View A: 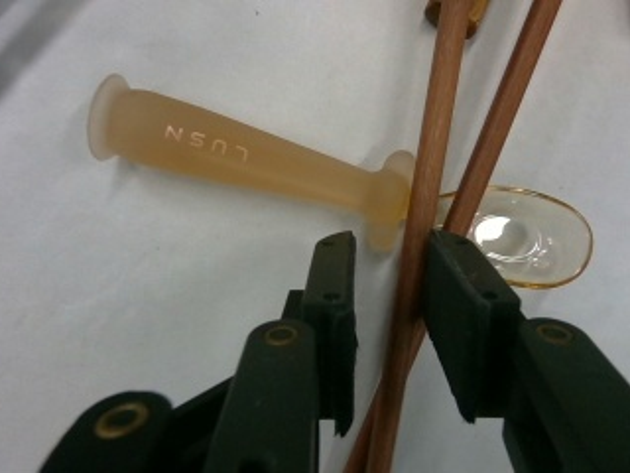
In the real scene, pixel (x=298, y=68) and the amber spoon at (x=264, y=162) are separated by 3.3 centimetres, point to point.
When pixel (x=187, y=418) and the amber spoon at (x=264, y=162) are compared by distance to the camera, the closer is pixel (x=187, y=418).
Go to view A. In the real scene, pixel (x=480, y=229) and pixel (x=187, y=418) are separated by 9.4 centimetres, point to point.
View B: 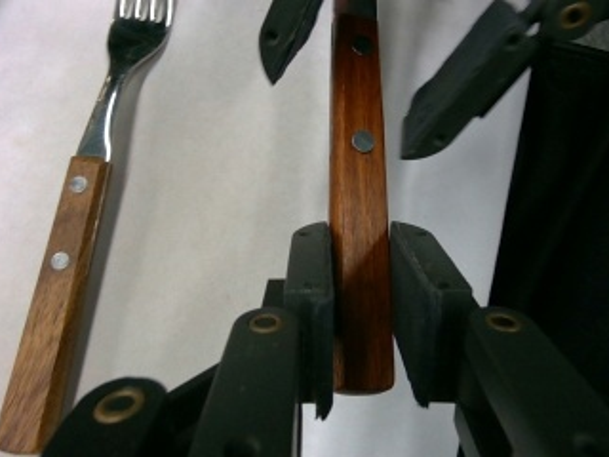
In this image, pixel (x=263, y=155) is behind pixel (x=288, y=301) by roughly 9.0 centimetres.
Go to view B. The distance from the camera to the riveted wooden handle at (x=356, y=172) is 8.9 centimetres.
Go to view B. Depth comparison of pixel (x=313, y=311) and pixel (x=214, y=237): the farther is pixel (x=214, y=237).
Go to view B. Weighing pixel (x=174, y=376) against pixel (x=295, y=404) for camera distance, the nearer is pixel (x=295, y=404).
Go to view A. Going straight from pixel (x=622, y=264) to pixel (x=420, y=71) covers 8.7 centimetres.
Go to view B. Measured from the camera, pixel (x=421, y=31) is 16.9 centimetres away.
